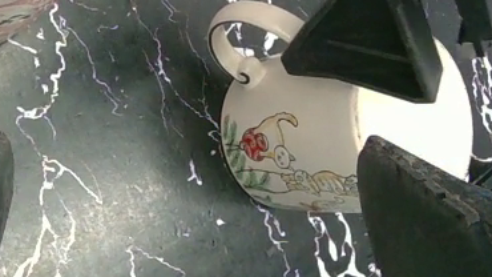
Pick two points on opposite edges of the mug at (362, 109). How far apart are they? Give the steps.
Actual size ~ 14.0 cm
Opposite edges: (223, 104), (471, 113)
Size in pixels = sqrt((471 - 223)**2 + (113 - 104)**2) = 248 px
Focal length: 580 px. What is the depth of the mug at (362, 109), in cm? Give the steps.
Distance from the camera = focal length * actual size / size in pixels = 580 * 14.0 / 248 = 32.7 cm
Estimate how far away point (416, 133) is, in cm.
29.6
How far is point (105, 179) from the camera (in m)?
0.320
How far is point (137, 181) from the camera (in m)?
0.330
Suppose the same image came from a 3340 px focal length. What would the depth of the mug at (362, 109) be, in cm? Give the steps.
Distance from the camera = focal length * actual size / size in pixels = 3340 * 14.0 / 248 = 188.5 cm
